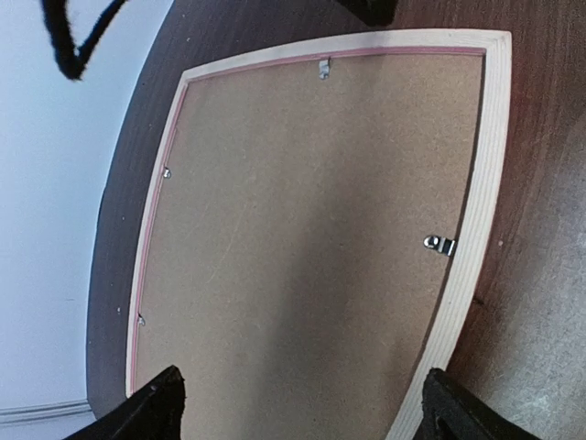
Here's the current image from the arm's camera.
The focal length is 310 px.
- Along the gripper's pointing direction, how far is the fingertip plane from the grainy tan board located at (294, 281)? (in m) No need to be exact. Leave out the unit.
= 0.11
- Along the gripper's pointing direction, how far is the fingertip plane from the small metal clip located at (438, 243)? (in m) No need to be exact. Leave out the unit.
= 0.08
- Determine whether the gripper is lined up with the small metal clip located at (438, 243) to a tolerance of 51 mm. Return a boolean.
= False
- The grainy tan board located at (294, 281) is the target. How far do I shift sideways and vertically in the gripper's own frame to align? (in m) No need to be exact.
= 0.01 to the left, 0.03 down
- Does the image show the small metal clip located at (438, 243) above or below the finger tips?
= Above
